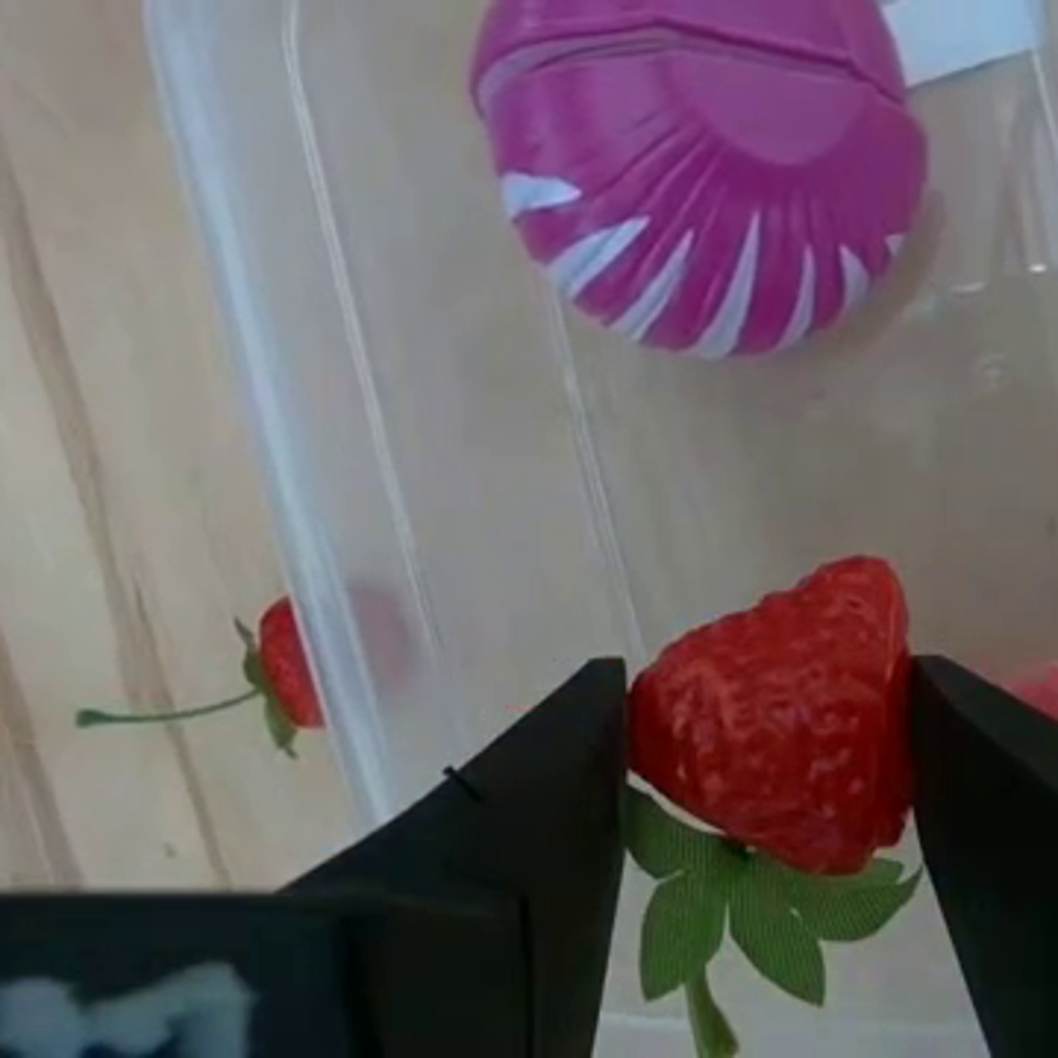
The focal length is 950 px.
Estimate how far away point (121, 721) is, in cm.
21.2
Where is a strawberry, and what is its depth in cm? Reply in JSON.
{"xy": [777, 715], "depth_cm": 9.2}
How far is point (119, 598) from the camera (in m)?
0.206
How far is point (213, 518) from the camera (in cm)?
19.4
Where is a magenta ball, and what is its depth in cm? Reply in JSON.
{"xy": [695, 168], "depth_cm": 10.3}
